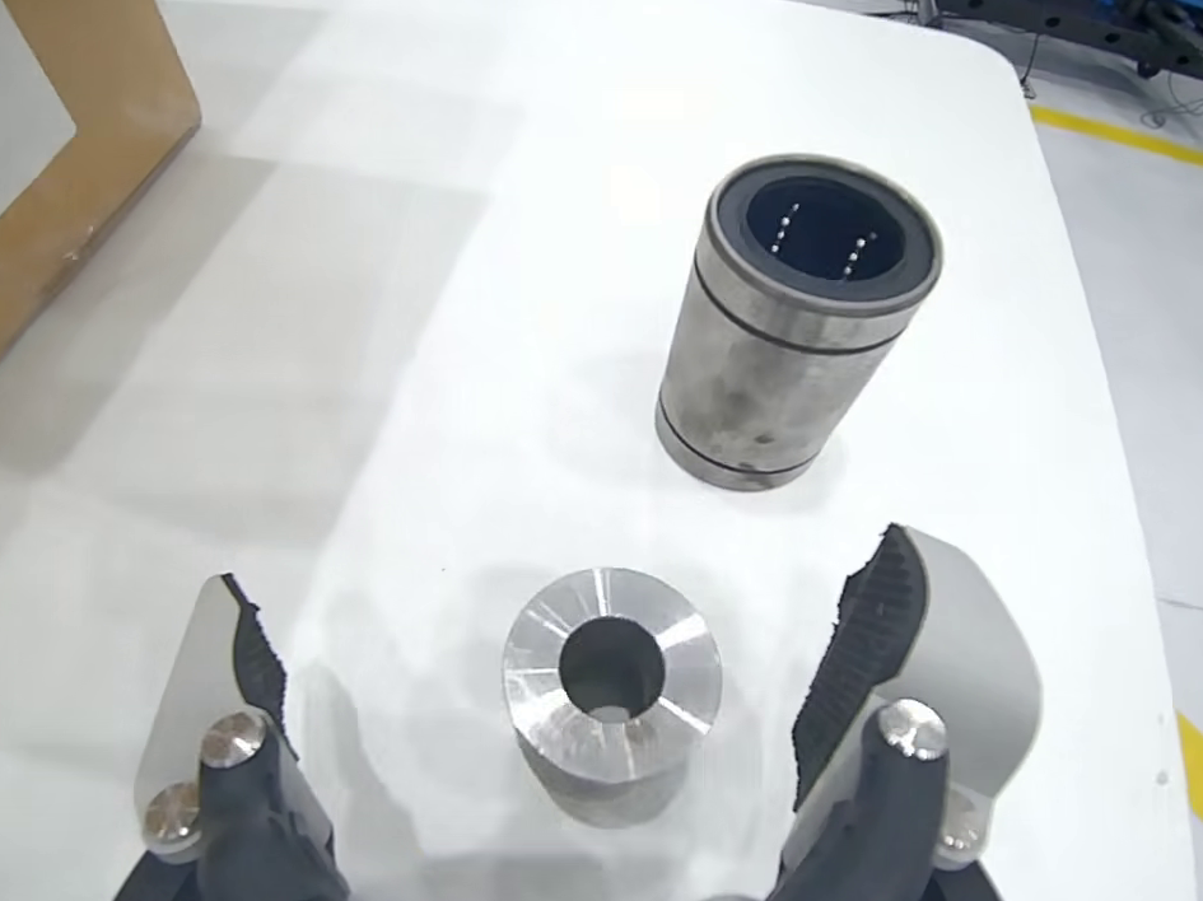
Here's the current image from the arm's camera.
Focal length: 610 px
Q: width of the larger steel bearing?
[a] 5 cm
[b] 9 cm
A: [a]
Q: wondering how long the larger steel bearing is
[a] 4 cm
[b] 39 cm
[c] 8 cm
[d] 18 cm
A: [c]
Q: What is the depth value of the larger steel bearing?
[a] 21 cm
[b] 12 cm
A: [b]
